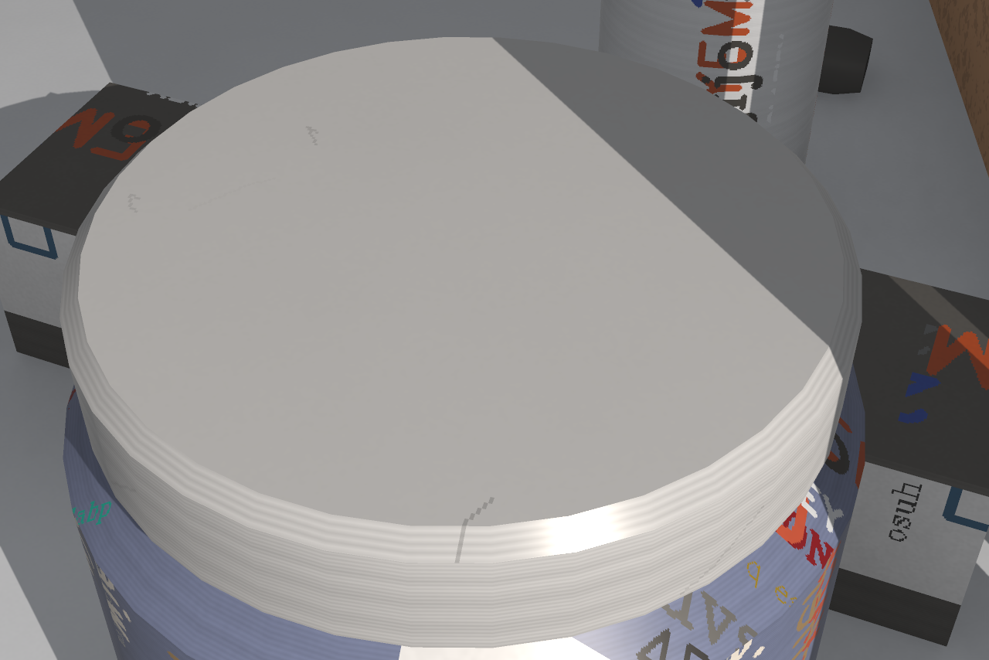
Distance of the jar at (463, 369) from the lens? Reply in plain English.
I'd say 4.9 inches.
how much farther is the spot at (725, 78) compared to the spot at (953, 508)
Reply in plain English.
Approximately 2.3 inches.
The spot at (231, 506) vs the spot at (397, 38), which is nearer the lens? Reply in plain English.
Going with the spot at (231, 506).
In the actual world, the spot at (725, 78) is how far from the jar at (463, 369)? Reply in plain English.
About 6.5 inches apart.
Length of the straight line joining the spot at (533, 20) and the spot at (231, 506)? Reply in plain English.
It comes to 11.2 inches.
